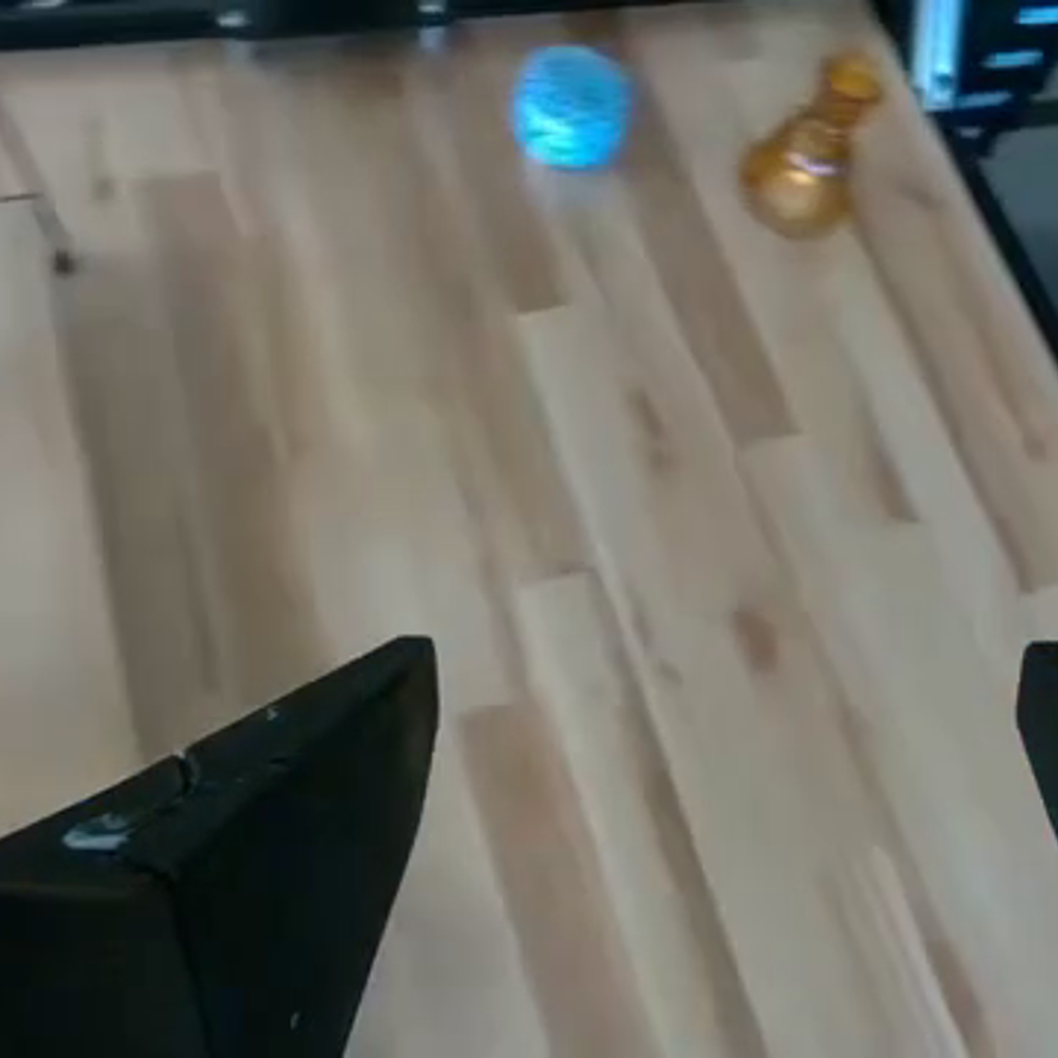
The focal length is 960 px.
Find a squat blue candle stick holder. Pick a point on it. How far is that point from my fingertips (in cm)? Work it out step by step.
Where the fingertips would meet: at (738, 703), depth ≈ 11.0 cm
Squat blue candle stick holder: at (574, 86), depth ≈ 51.6 cm
Ahead = object depth − fingertip depth = 51.6 − 11.0 = 40.6 cm
Right of the fingertips ≈ -5.1 cm
Down from the fingertips ≈ -26.4 cm
Straight-line distance = √(ahead² + right² + down²) = √(40.6² + (-5.1)² + (-26.4)²) = 48.7 cm
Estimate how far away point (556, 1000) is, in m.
0.398
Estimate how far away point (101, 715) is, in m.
0.353
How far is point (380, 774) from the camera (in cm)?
8.8
